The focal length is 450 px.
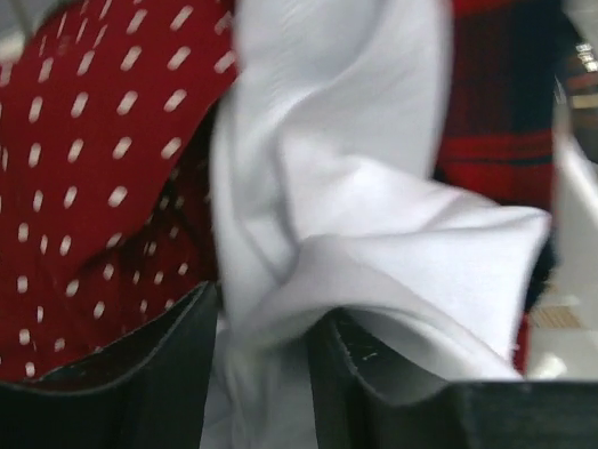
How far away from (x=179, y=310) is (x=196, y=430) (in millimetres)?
32

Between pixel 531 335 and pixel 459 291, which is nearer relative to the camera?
pixel 459 291

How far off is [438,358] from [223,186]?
7.9 cm

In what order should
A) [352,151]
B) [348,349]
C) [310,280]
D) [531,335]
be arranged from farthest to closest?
[531,335]
[352,151]
[310,280]
[348,349]

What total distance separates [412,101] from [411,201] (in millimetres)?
30

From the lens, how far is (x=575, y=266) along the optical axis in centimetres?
19.4

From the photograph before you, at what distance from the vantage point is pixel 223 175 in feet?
0.455

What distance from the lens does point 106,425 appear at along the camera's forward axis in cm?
5.4

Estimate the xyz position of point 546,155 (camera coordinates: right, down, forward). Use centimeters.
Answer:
(7.5, -2.1, 13.9)

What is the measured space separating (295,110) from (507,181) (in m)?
0.074

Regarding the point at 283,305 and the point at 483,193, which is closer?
the point at 283,305

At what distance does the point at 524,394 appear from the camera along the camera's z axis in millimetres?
33

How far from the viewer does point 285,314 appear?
4.75 inches

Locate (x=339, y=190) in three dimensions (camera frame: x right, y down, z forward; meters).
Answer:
(0.012, -0.010, 0.136)

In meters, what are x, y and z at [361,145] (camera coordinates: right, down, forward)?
(0.019, -0.024, 0.142)

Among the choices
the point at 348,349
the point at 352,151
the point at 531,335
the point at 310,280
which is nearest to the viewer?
the point at 348,349

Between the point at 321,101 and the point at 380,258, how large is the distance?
1.92 inches

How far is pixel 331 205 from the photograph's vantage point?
13.4cm

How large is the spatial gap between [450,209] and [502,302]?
3.2cm

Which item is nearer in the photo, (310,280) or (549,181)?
(310,280)

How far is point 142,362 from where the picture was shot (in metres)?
0.078

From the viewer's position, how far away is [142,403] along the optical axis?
68 millimetres

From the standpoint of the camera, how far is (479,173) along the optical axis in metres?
0.151
